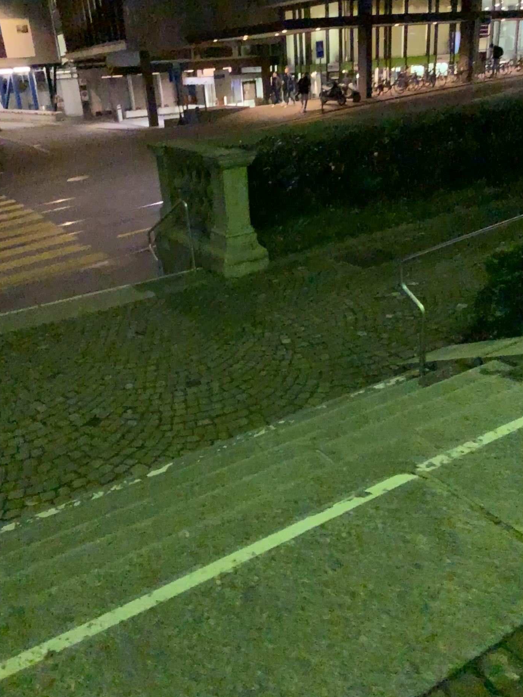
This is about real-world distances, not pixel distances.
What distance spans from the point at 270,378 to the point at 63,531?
2.30 metres

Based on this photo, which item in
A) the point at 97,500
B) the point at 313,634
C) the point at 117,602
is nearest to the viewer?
the point at 313,634

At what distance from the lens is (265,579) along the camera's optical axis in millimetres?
1856

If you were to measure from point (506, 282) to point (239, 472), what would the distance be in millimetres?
2900

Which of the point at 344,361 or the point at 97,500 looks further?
the point at 344,361

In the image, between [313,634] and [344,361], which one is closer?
[313,634]

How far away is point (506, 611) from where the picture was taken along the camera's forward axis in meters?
1.68

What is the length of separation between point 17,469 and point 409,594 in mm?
2993

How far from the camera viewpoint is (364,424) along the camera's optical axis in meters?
3.24

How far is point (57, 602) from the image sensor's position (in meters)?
2.04

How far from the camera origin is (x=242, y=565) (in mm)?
1927

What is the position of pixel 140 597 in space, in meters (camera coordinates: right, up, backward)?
(-0.37, -0.75, -1.84)

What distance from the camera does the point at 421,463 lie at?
2.40 meters

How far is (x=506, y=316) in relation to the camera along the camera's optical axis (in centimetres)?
477

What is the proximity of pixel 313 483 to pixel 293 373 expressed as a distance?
7.64 feet

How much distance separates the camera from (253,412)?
4350 millimetres

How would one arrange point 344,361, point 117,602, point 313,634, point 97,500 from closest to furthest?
1. point 313,634
2. point 117,602
3. point 97,500
4. point 344,361

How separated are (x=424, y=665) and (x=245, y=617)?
1.62 ft

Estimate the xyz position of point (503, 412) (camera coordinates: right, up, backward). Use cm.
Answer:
(113, -30, -282)

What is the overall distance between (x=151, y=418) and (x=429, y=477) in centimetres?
259

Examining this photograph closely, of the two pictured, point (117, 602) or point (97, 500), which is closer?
point (117, 602)

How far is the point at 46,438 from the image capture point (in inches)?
169

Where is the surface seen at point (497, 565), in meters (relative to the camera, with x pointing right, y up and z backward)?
(0.71, -0.65, -1.83)
